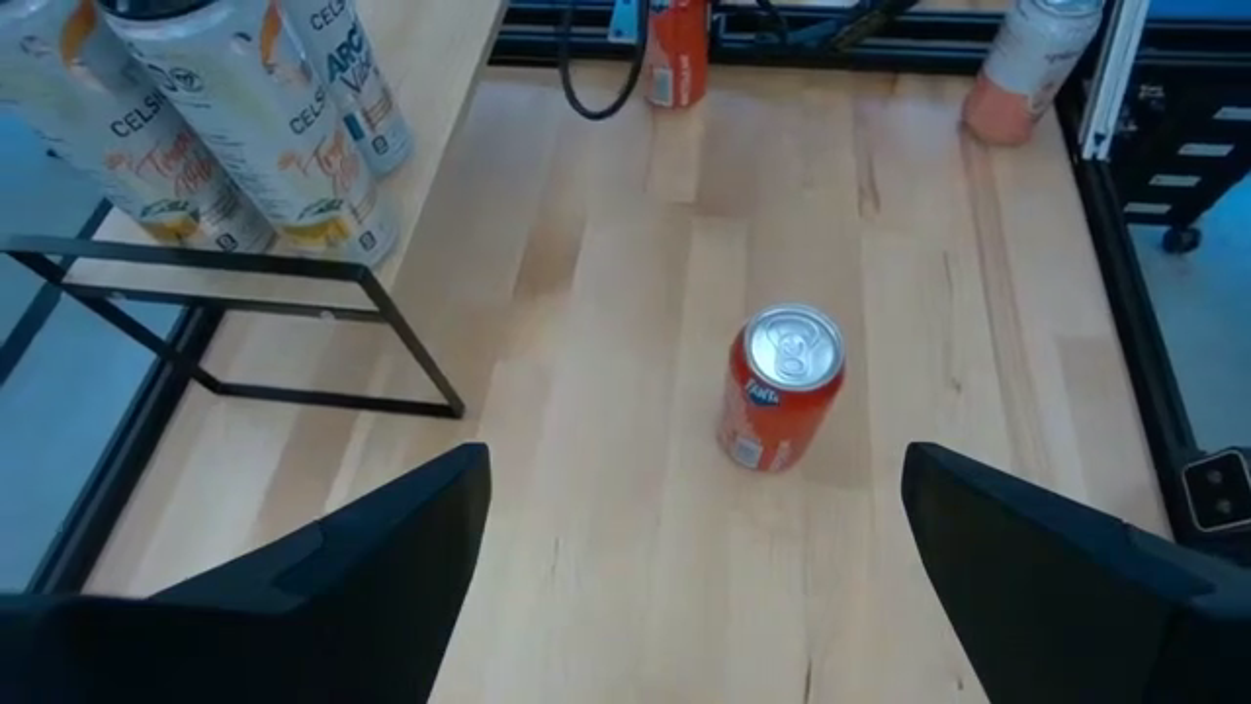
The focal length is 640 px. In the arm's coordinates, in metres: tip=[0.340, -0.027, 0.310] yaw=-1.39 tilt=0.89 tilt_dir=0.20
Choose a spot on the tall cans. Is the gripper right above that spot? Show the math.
Tall cans: pixel (237, 118)
Spot straight below the gripper: (665, 663)
Error right in the picture ~ -0.170 m
Error up in the picture ~ 0.173 m
Picture right, in the arm's axes = (cos(yaw), sin(yaw)) = (cos(-1.39), sin(-1.39)) = (0.180, -0.984)
Picture up, in the arm's axes = (-sin(yaw), cos(yaw)) = (0.984, 0.180)
Move = error right * picture right + error up * picture up = -0.170 * (0.180, -0.984) + 0.173 * (0.984, 0.180) = (0.140, 0.198) m
New position = tip + move = (0.340, -0.027) + (0.140, 0.198) = (0.480, 0.171) m
Length of the move = sqrt(0.140**2 + 0.198**2) = 0.242 m
Lined up (within 0.02 m)? 0.242 >= 0.02, so no
